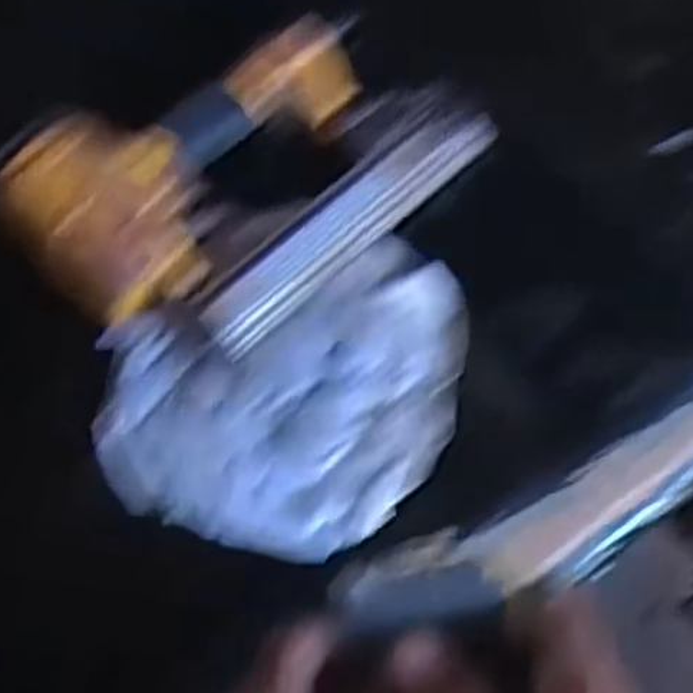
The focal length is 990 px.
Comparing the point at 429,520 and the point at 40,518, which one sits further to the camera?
the point at 40,518

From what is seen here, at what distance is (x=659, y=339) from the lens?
547mm

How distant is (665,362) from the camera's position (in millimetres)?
546

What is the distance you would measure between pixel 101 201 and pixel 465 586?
11.61 inches

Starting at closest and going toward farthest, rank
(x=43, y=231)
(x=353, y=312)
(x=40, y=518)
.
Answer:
(x=43, y=231) < (x=353, y=312) < (x=40, y=518)

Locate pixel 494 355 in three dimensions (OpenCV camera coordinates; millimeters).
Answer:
(79, 5, 531)

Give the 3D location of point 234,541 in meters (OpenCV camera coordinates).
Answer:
(-0.056, 0.098, 0.490)

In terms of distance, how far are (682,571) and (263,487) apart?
36.71 inches

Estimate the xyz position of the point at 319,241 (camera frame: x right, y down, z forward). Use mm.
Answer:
(-15, -58, 547)

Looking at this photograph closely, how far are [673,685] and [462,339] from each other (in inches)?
33.97

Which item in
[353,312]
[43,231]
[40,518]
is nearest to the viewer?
[43,231]

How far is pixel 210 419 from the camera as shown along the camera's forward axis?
0.512 m

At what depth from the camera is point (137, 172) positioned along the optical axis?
52.8 centimetres

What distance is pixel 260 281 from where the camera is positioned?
1.740 ft

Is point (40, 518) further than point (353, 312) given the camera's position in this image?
Yes

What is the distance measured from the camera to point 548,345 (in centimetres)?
53.8

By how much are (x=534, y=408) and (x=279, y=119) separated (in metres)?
0.219

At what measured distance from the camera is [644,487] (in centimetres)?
53.3

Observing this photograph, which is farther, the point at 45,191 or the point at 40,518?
the point at 40,518

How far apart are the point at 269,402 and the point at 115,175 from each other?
0.144m

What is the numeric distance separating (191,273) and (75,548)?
0.461 meters

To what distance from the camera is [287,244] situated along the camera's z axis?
21.34 inches

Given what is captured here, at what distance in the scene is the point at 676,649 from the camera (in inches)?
48.43
